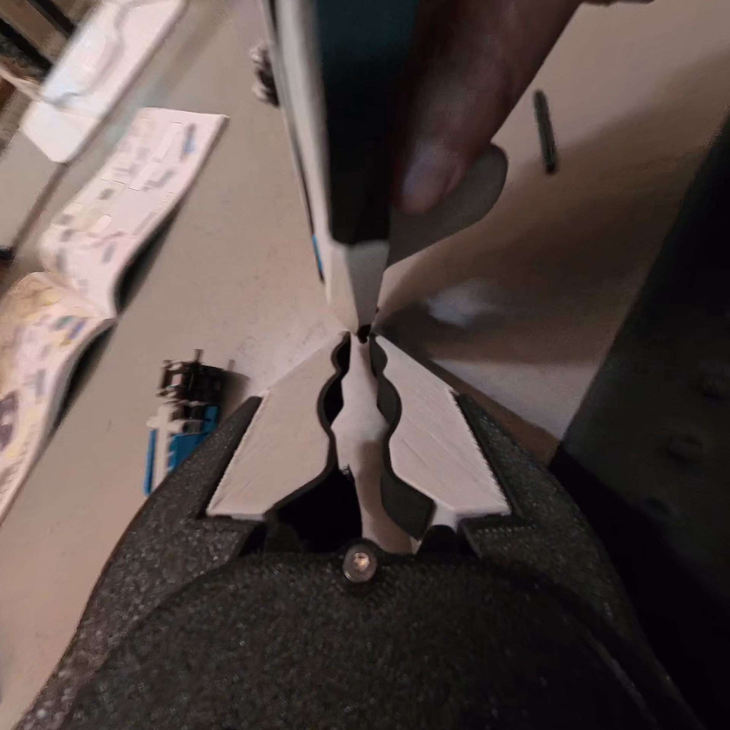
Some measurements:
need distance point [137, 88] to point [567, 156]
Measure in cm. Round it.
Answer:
Best guess: 41 centimeters.
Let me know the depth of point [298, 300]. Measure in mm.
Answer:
It's roughly 182 millimeters from the lens.
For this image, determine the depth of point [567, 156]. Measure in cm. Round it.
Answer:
I'd say 15 centimeters.
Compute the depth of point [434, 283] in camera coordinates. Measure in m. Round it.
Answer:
I'd say 0.16 meters.
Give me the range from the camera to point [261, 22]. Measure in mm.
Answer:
Roughly 261 millimeters from the viewpoint.
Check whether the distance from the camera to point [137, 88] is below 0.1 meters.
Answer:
no
